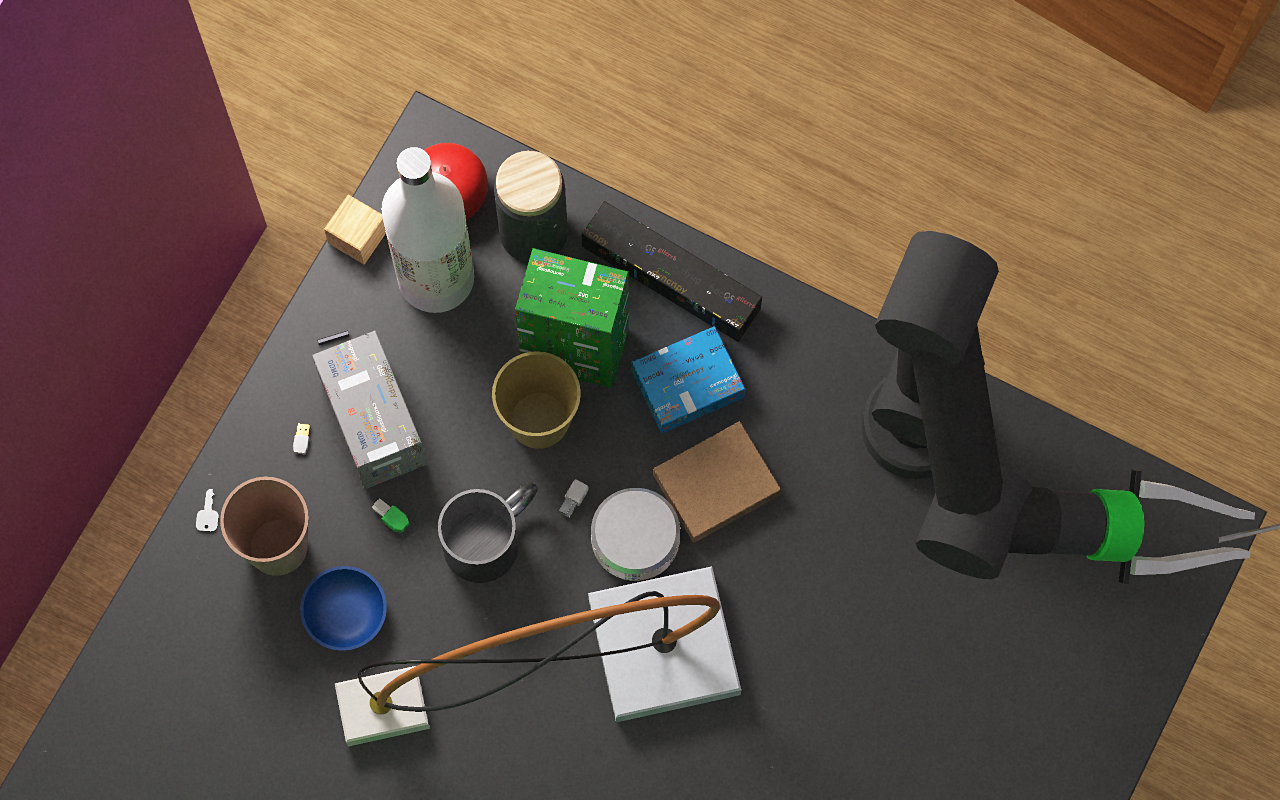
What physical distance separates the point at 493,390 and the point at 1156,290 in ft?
4.085

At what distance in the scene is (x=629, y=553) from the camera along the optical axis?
267.4cm

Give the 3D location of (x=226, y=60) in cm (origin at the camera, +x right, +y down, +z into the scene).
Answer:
(-54.2, -44.5, 370.2)

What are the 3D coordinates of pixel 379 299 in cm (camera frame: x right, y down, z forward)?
(-25.7, -9.9, 278.5)

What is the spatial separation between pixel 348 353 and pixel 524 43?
3.658 ft

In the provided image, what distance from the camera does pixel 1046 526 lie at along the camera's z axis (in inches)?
99.44

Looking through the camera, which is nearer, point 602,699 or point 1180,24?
point 602,699

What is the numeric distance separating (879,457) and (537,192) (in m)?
0.415

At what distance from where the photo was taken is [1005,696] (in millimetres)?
2671

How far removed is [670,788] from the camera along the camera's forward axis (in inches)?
104.10

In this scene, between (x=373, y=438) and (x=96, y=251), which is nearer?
(x=373, y=438)

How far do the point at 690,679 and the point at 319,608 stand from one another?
36.1 cm

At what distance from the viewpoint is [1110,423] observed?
3561mm

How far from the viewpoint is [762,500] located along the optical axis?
2.706 metres

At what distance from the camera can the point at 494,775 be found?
2647 mm

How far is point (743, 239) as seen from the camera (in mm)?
3631

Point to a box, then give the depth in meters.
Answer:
(574,314), 2.601 meters

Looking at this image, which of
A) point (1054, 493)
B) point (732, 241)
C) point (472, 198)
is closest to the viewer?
point (1054, 493)
